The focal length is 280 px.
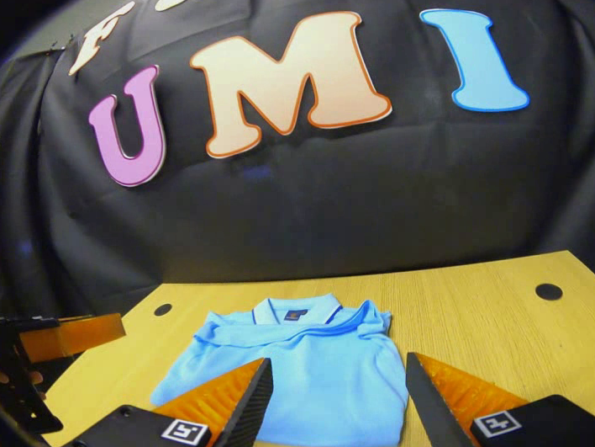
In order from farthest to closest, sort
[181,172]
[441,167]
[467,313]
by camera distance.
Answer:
[181,172], [441,167], [467,313]

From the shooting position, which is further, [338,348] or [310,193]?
[310,193]

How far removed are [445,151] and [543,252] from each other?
14.12 inches

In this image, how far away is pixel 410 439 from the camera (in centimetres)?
17.3

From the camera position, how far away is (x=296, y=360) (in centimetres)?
34.6

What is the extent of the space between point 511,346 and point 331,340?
0.27m

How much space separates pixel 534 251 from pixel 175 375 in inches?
30.12

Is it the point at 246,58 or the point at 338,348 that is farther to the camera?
the point at 246,58

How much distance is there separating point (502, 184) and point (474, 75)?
0.816 feet

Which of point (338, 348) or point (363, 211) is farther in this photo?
point (363, 211)

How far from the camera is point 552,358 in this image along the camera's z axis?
0.18m

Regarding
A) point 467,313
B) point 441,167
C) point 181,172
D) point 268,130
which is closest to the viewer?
point 467,313

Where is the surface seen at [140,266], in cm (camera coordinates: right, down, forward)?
(-45.7, 12.5, 67.3)

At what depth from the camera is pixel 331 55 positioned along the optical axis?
40.5cm

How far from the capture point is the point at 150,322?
1.738 feet

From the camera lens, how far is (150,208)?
593mm

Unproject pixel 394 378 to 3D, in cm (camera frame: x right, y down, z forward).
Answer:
(11.3, 21.5, 26.4)

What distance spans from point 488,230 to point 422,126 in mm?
262

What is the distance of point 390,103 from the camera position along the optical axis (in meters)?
0.41

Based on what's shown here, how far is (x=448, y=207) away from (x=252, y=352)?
0.45 meters

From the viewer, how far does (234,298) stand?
563 mm

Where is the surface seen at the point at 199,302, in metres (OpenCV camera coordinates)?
(-0.233, 0.200, 0.574)

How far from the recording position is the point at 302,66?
16.60 inches
